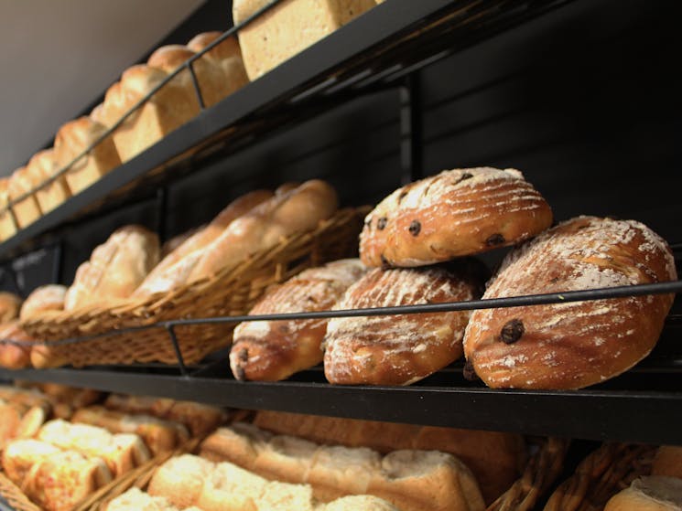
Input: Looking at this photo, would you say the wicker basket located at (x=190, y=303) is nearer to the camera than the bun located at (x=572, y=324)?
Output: No.
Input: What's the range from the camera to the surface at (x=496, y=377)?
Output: Roughly 0.727 m.
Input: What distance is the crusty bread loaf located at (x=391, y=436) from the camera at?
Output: Roughly 0.992 m.
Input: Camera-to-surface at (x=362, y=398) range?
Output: Roughly 0.805 m.
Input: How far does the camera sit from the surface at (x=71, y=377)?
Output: Roughly 1.297 m.
